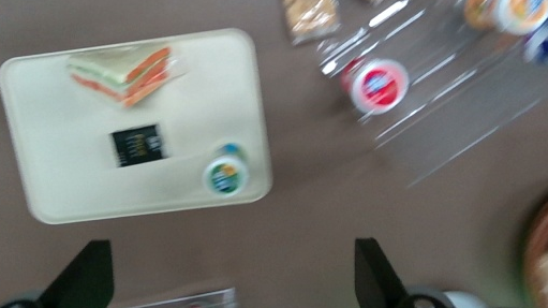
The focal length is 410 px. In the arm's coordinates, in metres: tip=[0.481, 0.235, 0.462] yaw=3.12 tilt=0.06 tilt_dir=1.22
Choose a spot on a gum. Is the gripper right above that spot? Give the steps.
Gum: at (227, 174)
Going straight down, the gripper lands at: (263, 79)
Gap right in the image ≈ -0.048 m
Gap up in the image ≈ -0.117 m
Image right, in the arm's axes = (cos(yaw), sin(yaw)) = (cos(3.12), sin(3.12)) = (-1.000, 0.022)
Image up, in the arm's axes = (-sin(yaw), cos(yaw)) = (-0.022, -1.000)
Move = gap right * image right + gap up * image up = -0.048 * (-1.000, 0.022) + (-0.117) * (-0.022, -1.000) = (0.051, 0.116) m
Target = tip + move = (0.481, 0.235) + (0.051, 0.116) = (0.532, 0.351) m
Length of the move = sqrt(0.051^2 + 0.116^2) = 0.127 m
Lined up (within 0.02 m)? 0.127 >= 0.02, so no
